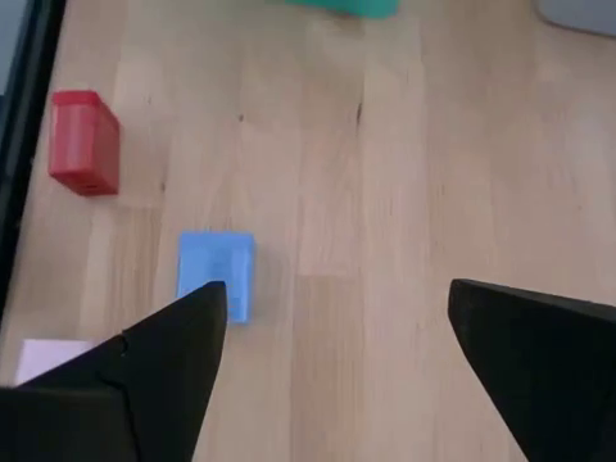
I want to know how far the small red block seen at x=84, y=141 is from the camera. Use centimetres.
25 cm, roughly.
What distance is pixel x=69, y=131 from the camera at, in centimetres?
Somewhere near 25 cm.
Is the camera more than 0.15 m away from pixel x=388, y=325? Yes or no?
Yes
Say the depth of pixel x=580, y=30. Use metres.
Somewhere near 0.34 m.
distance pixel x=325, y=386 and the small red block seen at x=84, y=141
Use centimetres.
The distance is about 21 cm.
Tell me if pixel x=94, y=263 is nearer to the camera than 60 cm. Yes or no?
Yes
